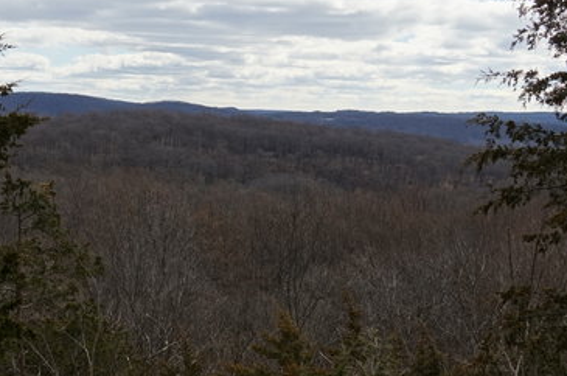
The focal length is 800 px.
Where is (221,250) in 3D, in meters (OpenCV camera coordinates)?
(-3.25, 3.28, 41.34)

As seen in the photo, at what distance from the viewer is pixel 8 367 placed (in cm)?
1436

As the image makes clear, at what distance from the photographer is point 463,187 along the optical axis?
63995mm

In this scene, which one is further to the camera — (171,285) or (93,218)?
(93,218)

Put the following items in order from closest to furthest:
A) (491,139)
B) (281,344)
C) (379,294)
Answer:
1. (491,139)
2. (281,344)
3. (379,294)

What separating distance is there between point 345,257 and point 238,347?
15.7m

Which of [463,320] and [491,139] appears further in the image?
[463,320]

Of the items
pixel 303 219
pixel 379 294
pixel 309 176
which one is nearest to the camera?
pixel 379 294

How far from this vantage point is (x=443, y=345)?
26.3 metres

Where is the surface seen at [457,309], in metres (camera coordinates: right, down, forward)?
(5.88, 4.19, 27.73)

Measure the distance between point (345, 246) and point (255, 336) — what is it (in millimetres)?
16002

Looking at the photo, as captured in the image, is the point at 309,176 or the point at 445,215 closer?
the point at 445,215

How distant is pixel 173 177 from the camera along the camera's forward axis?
64437mm

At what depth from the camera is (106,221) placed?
33.8m

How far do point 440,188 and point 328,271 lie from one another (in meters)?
28.1

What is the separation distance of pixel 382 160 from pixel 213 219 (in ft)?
121

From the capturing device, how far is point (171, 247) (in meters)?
28.1

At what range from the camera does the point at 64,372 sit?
47.1 ft

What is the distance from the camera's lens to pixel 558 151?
23.4 ft

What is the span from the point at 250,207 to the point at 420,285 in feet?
67.8

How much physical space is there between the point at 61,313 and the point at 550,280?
1623cm

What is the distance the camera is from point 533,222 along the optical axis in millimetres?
33633

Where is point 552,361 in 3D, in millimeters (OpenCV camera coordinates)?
(2608, 1706, 8003)
